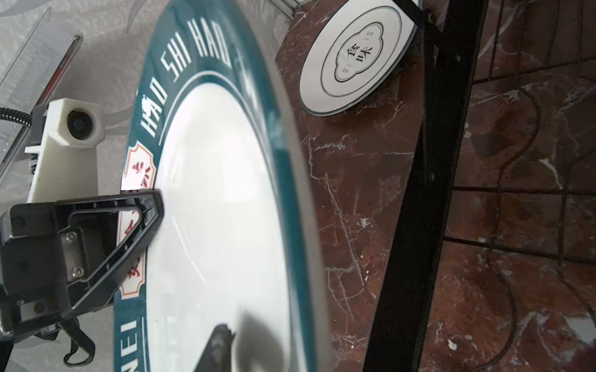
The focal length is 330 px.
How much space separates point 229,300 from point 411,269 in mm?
166

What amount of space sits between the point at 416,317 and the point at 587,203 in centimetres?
12.7

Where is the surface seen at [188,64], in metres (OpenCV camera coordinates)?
(-0.044, -0.046, 0.125)

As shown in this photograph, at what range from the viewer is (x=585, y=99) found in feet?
0.833

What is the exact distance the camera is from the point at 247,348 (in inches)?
3.83

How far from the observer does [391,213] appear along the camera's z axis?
13.27 inches

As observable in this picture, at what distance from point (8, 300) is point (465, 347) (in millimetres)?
290

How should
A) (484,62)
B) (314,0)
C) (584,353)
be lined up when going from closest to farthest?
(584,353) → (484,62) → (314,0)

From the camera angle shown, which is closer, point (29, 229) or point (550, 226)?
point (29, 229)

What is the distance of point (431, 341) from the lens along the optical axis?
27.3 cm

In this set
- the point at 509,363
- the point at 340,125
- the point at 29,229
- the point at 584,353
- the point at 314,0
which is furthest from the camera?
the point at 314,0

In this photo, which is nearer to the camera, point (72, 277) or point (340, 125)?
point (72, 277)

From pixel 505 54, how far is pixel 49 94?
1.865 ft

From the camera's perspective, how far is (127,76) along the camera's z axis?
58.8 cm

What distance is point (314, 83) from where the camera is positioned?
50.2cm

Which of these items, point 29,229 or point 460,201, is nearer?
point 29,229

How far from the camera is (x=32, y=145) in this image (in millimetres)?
218

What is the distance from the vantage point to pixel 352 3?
491 millimetres

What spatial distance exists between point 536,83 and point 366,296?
0.715ft

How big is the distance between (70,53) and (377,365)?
1.752ft

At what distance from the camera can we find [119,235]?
20.4cm

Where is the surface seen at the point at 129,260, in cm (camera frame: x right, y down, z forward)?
(-9.8, 4.0, 18.5)

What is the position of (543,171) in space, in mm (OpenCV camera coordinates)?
(172, -11, 257)
